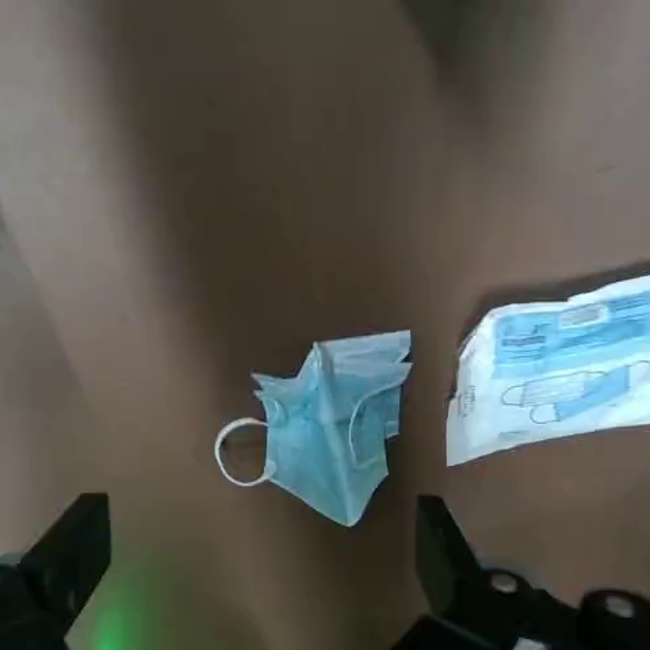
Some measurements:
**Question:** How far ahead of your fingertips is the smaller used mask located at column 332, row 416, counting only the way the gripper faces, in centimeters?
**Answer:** 18.3 centimeters.

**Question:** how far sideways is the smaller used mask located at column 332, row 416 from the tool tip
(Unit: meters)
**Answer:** Right 0.030 meters.

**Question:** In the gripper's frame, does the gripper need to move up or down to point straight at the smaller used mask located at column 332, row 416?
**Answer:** Down.

